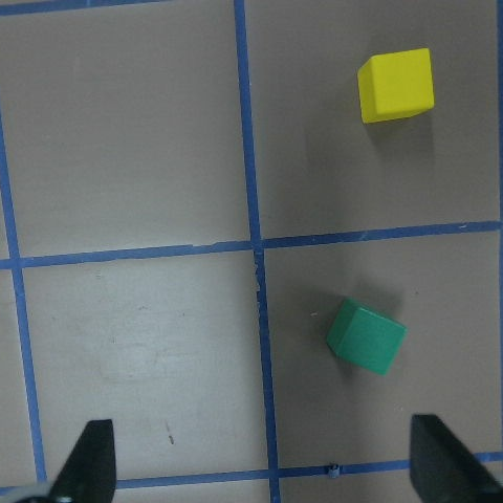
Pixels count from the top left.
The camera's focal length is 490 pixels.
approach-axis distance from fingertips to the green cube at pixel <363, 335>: 27.4 cm
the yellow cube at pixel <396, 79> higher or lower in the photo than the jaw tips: higher
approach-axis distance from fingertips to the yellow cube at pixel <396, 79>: 27.8 cm
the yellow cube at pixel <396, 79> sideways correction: right by 13.6 cm
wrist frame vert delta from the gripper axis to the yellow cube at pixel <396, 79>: up by 17.6 cm
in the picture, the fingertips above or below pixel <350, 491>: above
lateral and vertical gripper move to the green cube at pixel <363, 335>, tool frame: right by 11.3 cm, down by 4.8 cm
